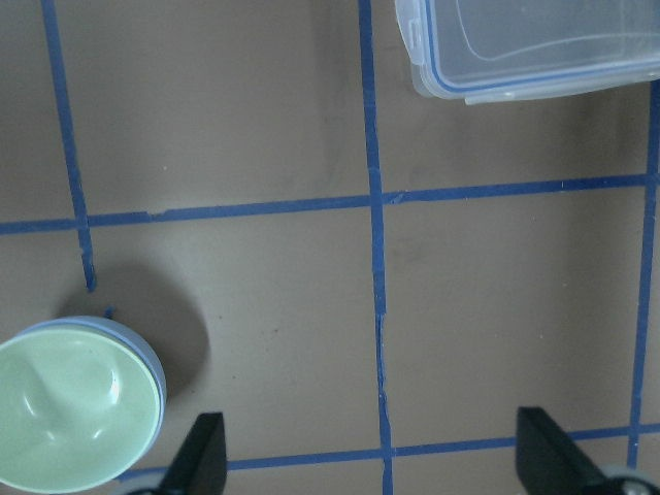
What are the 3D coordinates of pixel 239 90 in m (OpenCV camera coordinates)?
(-0.073, -0.125, 0.381)

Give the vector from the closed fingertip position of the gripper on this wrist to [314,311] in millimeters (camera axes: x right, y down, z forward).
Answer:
(-28, -1, 260)

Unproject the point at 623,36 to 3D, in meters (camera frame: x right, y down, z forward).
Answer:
(0.222, -0.161, 0.363)

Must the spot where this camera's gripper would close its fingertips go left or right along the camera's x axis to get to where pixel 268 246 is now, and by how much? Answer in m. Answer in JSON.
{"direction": "left", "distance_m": 0.066}

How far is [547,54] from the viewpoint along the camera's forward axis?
37.2 cm

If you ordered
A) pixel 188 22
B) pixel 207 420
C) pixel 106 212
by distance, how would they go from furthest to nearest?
pixel 106 212 > pixel 188 22 > pixel 207 420

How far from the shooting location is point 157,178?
392 millimetres

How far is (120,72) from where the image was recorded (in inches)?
14.76

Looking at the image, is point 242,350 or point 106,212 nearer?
point 106,212

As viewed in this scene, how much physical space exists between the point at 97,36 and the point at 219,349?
0.890 ft

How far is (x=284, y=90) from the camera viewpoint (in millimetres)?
382

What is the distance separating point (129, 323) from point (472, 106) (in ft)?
1.13

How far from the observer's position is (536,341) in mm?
432

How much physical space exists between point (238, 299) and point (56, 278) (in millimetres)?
155

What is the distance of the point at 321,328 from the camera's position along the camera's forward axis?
16.66 inches

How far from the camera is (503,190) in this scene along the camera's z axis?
404 millimetres

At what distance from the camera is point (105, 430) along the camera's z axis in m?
0.41

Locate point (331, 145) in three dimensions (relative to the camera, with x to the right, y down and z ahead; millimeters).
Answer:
(-1, -83, 392)

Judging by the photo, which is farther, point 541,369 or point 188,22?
point 541,369

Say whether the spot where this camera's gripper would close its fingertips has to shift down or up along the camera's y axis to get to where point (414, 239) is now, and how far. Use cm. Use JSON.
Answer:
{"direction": "up", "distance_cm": 6.4}

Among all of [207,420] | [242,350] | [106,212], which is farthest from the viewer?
[242,350]

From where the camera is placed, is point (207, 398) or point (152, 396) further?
point (207, 398)

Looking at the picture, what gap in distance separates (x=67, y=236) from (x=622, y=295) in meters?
0.48

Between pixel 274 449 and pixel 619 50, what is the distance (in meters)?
0.44

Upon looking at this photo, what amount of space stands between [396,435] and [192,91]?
0.35m

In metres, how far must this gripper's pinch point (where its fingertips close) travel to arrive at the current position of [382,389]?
0.29

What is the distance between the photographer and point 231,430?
1.445 ft
